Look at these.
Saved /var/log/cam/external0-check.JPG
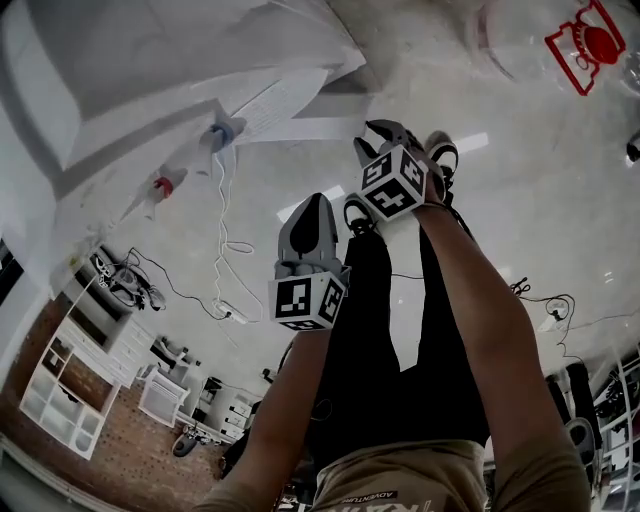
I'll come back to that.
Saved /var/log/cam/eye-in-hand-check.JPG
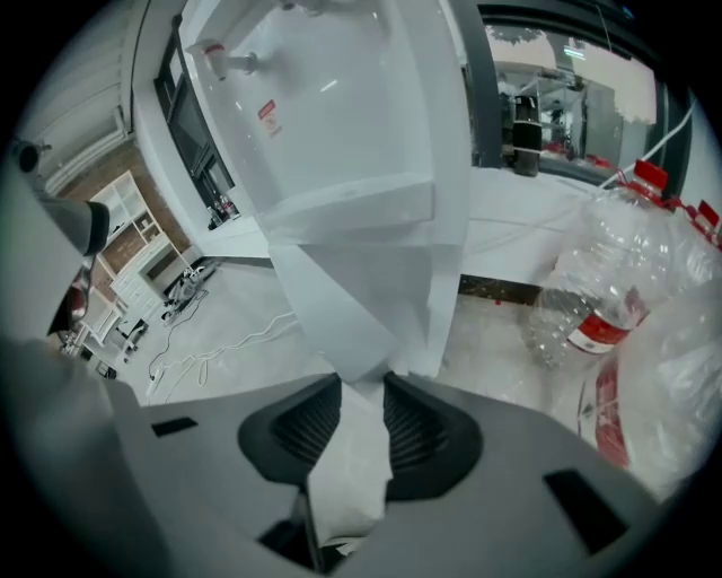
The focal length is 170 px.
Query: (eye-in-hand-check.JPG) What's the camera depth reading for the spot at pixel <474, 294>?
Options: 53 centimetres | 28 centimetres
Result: 53 centimetres
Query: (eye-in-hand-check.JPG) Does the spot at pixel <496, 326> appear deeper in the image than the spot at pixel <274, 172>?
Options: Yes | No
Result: Yes
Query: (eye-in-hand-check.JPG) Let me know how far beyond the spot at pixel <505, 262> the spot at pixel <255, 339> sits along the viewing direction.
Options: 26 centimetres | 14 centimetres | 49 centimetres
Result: 26 centimetres
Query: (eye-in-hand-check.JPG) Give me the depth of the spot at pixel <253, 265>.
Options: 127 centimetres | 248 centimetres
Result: 127 centimetres
